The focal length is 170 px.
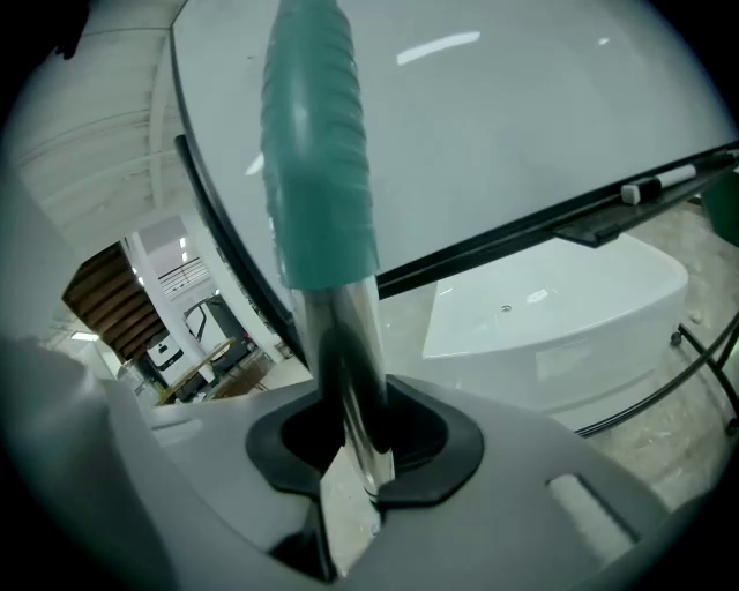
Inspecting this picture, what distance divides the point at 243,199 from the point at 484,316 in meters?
0.480

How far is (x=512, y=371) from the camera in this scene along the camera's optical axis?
0.233 metres

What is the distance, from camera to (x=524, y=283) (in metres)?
0.374

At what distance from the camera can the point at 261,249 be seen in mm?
159

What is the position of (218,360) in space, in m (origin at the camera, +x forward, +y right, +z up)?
(1.916, -2.151, -1.048)

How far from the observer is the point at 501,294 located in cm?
38.9

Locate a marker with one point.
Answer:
(654, 182)

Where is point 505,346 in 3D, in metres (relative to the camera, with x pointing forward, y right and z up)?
(0.274, 0.256, -0.114)

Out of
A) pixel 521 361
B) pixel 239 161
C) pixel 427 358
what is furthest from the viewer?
pixel 427 358

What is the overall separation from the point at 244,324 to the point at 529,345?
2.739 meters

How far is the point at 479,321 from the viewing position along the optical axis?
14.26 inches

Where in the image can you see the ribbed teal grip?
(319, 151)

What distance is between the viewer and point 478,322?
361 mm

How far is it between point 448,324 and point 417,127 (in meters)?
0.416

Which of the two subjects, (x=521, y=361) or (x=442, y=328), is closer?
(x=521, y=361)

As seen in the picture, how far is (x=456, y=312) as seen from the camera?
43.2 centimetres

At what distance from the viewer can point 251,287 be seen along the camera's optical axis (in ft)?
0.594

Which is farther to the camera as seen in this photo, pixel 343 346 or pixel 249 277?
pixel 249 277

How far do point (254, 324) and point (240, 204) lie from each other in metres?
2.507
